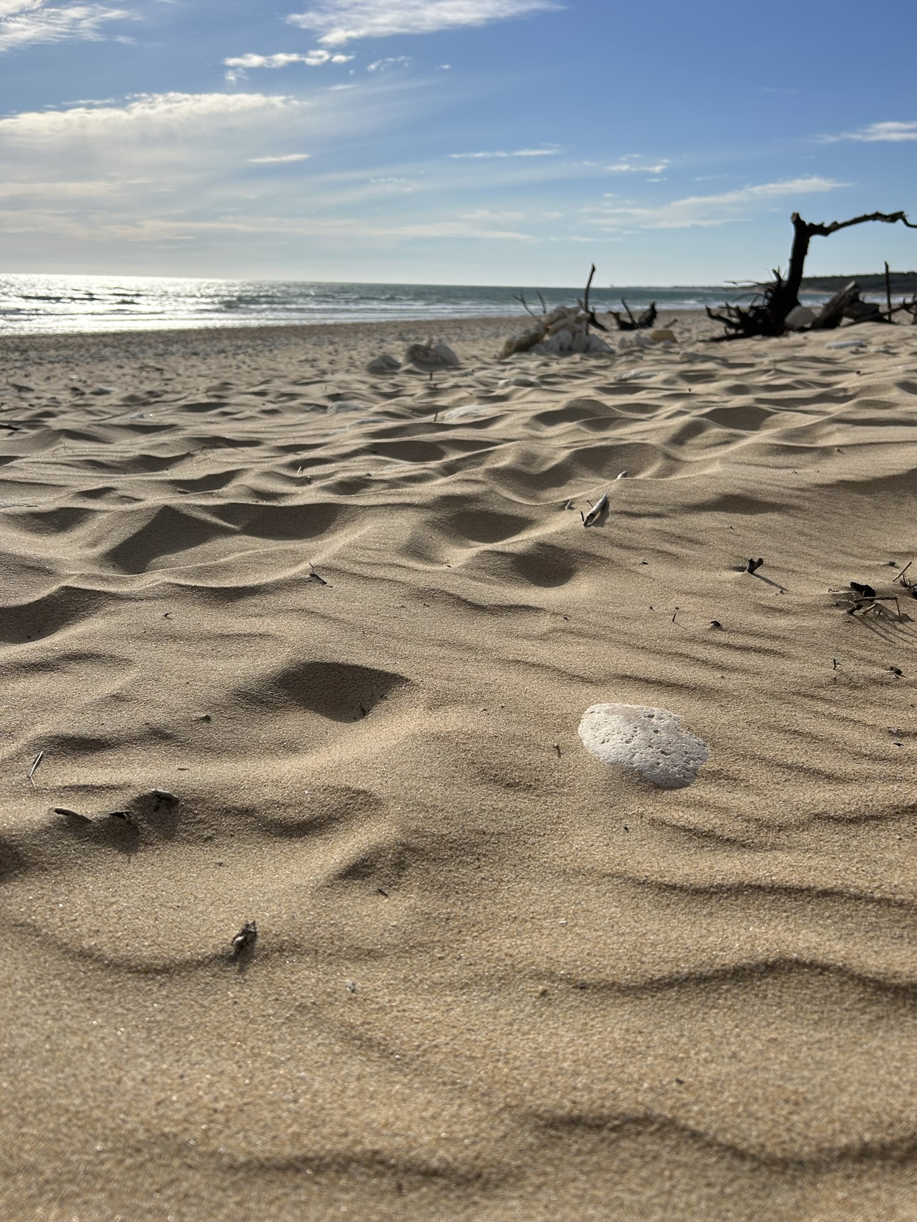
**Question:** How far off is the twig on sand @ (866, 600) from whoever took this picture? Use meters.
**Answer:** 1.266 meters

